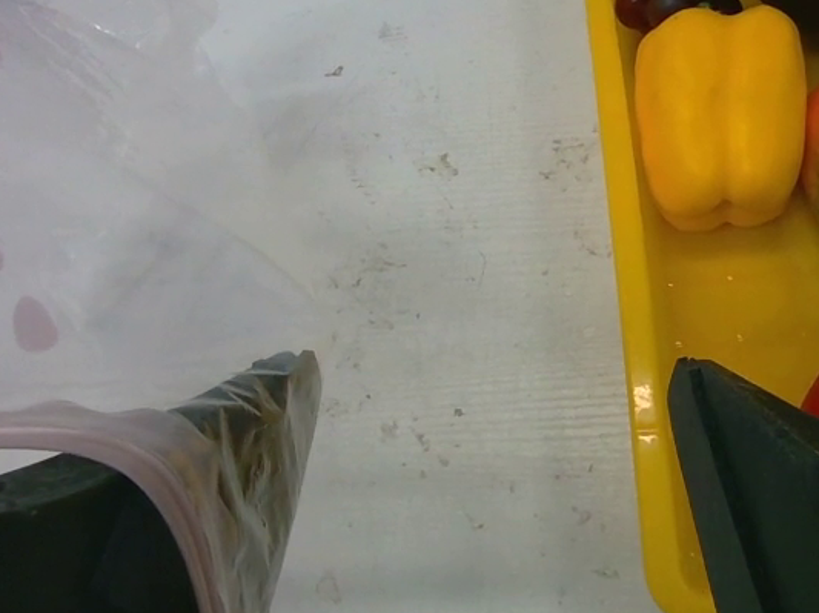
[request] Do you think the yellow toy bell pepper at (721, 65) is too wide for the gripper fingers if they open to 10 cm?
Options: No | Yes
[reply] No
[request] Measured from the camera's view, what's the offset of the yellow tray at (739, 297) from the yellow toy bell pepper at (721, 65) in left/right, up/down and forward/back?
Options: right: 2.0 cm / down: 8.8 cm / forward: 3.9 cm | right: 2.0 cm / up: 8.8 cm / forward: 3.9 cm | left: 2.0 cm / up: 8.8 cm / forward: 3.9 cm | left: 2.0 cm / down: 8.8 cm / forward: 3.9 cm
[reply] right: 2.0 cm / down: 8.8 cm / forward: 3.9 cm
